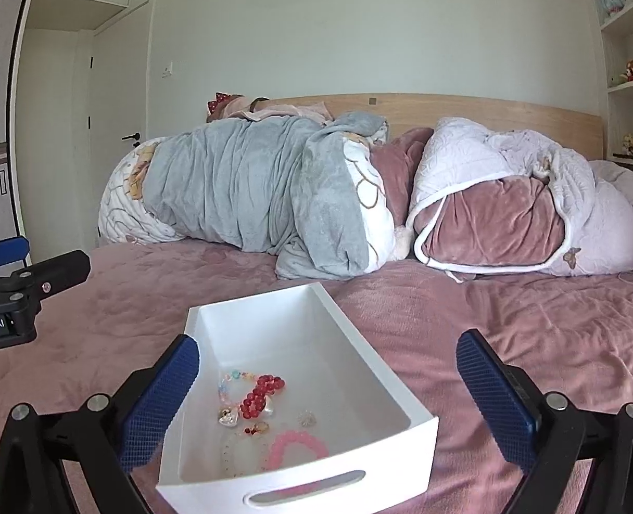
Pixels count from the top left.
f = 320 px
Query: In this photo, does the white box at (407, 396) lie less than 40 cm from the point the shot was taken from?
A) No
B) Yes
Result: B
Query: In this photo, does the wooden headboard at (485, 110) lie less than 300 cm from the point the shot was taken from?
A) No
B) Yes
Result: B
Query: In this photo, does the point at (96, 437) lie less than 9.3 cm from the point the shot was taken from?
A) Yes
B) No
Result: A
Query: In this photo, does the point at (239, 101) lie less than 200 cm from the point the shot was taken from?
A) Yes
B) No
Result: A
